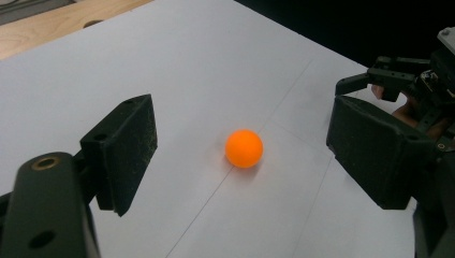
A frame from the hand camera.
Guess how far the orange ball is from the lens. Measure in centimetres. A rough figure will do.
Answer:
23 cm
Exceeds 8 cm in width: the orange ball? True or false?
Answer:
false
